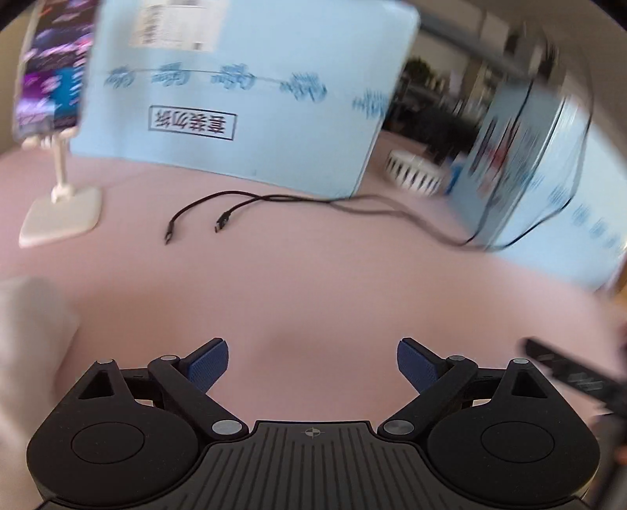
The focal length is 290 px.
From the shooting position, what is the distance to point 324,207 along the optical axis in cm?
35.3

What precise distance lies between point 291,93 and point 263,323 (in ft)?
0.840

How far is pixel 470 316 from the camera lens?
264mm

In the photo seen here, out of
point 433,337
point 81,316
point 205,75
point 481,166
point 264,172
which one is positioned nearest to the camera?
point 81,316

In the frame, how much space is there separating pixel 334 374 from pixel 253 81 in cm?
31.3

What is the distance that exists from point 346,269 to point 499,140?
0.374 m

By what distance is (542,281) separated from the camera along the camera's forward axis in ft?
1.244

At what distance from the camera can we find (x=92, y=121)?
29.2 cm

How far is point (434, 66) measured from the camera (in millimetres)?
2723

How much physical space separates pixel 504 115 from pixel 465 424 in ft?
1.701

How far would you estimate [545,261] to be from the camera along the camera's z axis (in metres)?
0.410

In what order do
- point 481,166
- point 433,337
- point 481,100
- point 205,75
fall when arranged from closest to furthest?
point 433,337
point 205,75
point 481,166
point 481,100

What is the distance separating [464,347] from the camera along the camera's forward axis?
0.753 ft

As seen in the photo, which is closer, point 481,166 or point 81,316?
point 81,316

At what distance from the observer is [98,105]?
27.8 cm

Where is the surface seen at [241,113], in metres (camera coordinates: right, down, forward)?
(-0.085, -0.190, 0.307)

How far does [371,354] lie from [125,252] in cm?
22.0

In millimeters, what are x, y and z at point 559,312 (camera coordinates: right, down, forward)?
(369, 60, 323)

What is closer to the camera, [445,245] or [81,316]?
[81,316]

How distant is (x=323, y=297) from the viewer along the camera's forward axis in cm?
23.7

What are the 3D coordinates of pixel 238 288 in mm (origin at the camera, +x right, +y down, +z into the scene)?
(-58, 12, 222)

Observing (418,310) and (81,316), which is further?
(418,310)

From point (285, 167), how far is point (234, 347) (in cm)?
24.9
